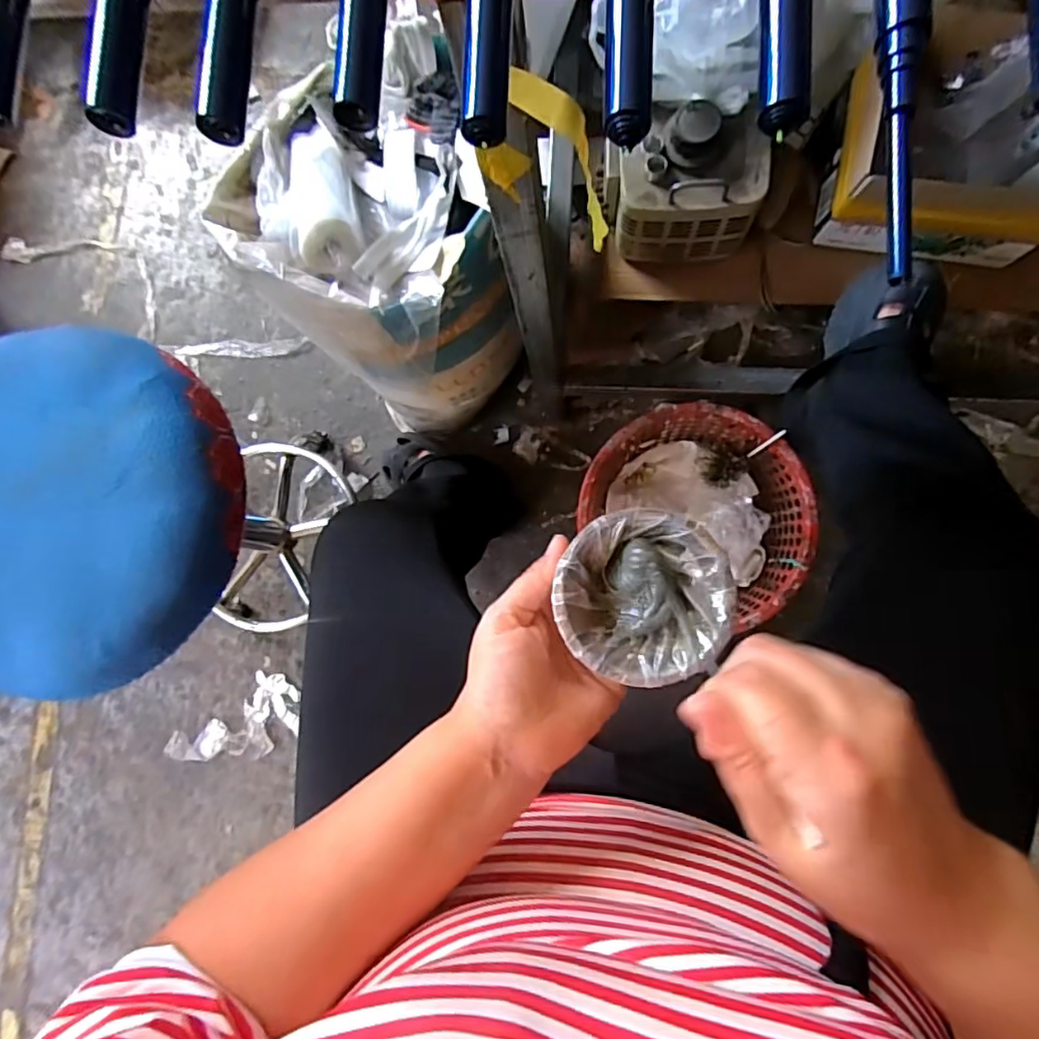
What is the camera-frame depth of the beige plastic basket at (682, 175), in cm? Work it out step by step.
Opposite edges: (692, 101), (692, 263)
Real size across the line of sight ≈ 22.3 cm
Size in the image = 263 − 101 = 162 px
Focal length ≈ 600 px
Distance = focal length × real size / size in the image = 600 × 22.3 / 162 = 82.6 cm
